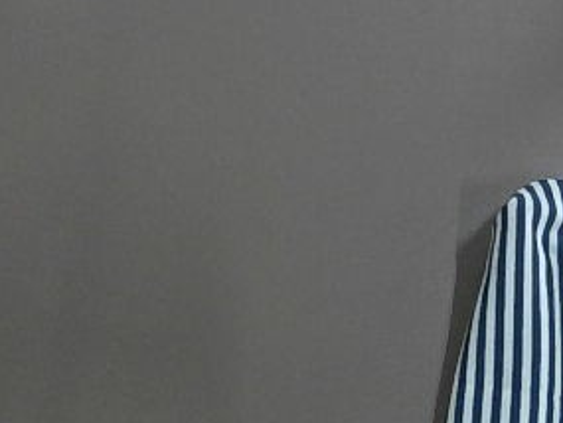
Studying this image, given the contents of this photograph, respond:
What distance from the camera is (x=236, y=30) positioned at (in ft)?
1.171

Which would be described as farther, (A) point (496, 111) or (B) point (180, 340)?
(A) point (496, 111)

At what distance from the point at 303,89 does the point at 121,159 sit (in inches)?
2.87

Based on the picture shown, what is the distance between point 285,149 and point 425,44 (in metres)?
0.076

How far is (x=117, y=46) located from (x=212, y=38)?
35mm

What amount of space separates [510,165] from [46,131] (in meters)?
0.171

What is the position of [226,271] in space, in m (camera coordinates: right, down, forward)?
(-0.019, 0.021, 0.318)

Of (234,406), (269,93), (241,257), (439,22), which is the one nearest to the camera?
(234,406)

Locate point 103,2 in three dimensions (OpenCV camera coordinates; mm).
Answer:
(-66, -78, 354)

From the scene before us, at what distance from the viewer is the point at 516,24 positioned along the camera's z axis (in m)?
0.375

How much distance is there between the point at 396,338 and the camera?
31.6 centimetres

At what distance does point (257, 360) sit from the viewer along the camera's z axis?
30.7 centimetres

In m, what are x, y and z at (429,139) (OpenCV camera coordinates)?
(0.057, -0.028, 0.349)

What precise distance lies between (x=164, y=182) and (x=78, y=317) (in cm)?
5.6

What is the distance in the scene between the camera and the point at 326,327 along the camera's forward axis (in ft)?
1.032

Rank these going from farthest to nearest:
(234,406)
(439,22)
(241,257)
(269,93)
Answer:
(439,22) > (269,93) > (241,257) > (234,406)

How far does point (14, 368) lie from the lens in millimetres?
296

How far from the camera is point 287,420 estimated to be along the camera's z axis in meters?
0.300

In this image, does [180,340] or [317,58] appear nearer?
[180,340]

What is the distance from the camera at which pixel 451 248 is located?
0.333m

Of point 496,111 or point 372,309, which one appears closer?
point 372,309

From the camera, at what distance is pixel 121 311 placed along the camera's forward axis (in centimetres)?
30.8

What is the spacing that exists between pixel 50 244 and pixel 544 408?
0.176 m
